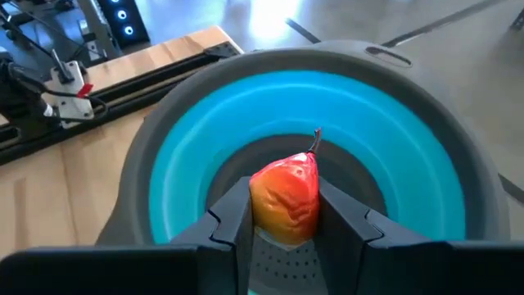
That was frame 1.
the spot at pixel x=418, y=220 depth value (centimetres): 16.7
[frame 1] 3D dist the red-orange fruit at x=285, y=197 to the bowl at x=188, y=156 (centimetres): 12.1
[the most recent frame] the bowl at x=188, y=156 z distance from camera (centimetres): 19.1
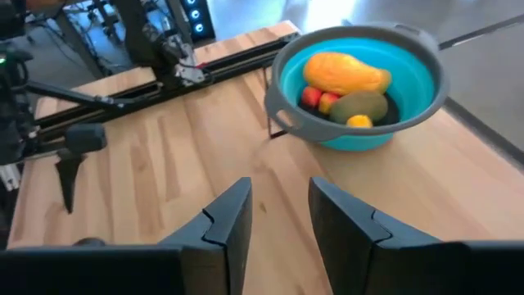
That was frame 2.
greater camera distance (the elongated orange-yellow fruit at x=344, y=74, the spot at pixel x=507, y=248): elongated orange-yellow fruit at x=344, y=74
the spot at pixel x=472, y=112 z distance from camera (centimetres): 164.1
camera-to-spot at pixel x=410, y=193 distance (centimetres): 30.1
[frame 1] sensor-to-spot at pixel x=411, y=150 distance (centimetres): 18.4
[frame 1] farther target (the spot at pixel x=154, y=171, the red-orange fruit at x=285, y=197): spot at pixel x=154, y=171
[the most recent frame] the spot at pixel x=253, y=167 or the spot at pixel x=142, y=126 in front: spot at pixel x=253, y=167
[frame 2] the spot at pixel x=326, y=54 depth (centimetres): 36.1
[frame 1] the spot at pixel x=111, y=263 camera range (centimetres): 3.5
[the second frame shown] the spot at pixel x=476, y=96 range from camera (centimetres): 171.6
